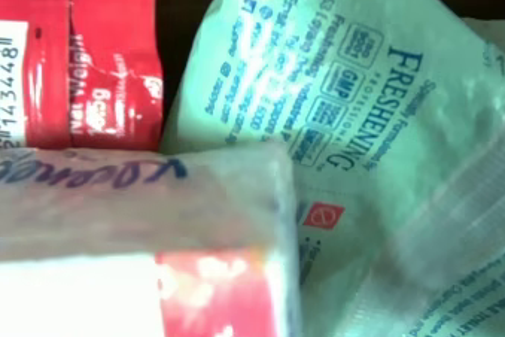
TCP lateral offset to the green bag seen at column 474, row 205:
right 3 cm
